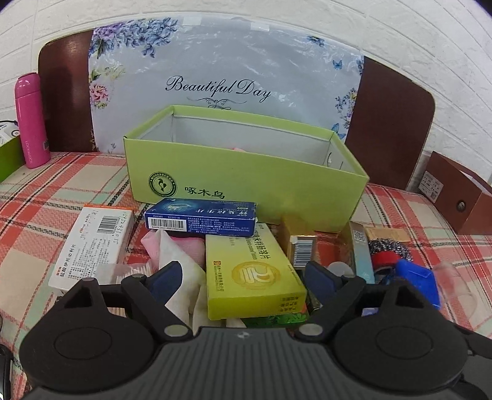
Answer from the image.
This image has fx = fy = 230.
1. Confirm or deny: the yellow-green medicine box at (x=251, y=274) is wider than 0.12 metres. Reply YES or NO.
NO.
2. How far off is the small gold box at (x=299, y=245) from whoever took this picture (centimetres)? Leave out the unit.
18
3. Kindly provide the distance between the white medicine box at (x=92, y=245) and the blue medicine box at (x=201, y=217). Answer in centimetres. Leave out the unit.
12
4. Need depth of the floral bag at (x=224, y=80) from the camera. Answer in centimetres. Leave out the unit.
33
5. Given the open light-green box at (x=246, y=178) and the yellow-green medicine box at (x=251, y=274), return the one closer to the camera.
yellow-green medicine box
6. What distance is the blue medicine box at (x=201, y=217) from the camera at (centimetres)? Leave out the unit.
21
